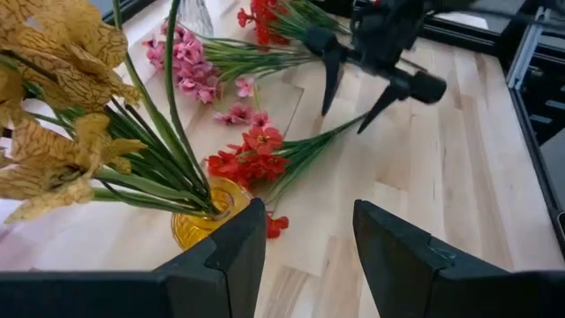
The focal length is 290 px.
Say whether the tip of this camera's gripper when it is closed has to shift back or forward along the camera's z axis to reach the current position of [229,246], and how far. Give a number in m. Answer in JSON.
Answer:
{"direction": "back", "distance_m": 0.041}

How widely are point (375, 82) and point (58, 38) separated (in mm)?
490

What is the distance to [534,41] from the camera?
20.98 inches

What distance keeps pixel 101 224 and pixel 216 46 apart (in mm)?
290

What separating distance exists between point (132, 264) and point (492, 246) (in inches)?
15.62

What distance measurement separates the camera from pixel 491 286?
0.145 feet

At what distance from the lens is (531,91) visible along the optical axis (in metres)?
0.630

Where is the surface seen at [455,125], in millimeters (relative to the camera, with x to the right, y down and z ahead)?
(274, -58, 458)

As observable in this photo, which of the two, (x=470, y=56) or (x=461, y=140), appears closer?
(x=461, y=140)

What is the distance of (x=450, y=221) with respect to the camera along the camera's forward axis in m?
0.347

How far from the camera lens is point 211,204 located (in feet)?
0.687

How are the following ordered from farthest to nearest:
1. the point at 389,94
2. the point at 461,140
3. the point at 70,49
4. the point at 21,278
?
the point at 461,140
the point at 389,94
the point at 70,49
the point at 21,278

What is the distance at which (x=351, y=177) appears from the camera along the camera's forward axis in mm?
372

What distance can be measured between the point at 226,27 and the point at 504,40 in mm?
572

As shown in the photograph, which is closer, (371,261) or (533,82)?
(371,261)

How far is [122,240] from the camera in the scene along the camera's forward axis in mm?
290

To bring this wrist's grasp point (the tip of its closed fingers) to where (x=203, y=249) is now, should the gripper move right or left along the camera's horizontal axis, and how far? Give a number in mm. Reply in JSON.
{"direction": "left", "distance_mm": 29}

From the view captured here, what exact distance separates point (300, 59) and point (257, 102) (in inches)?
5.37

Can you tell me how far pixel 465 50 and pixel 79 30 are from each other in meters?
0.723

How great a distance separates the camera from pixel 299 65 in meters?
0.504

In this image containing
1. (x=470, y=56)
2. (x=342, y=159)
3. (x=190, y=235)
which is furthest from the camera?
(x=470, y=56)

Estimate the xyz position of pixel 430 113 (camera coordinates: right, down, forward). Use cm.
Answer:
(24.0, -8.0, 47.0)

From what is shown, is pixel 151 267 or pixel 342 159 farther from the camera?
pixel 342 159

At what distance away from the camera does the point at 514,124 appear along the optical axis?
47.6 cm

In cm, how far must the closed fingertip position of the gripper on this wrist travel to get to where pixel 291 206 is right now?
22.9

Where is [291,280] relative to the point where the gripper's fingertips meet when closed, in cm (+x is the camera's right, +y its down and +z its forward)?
(-0.3, 10.0, 17.6)

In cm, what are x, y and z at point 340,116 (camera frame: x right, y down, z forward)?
(8.5, -7.0, 44.0)
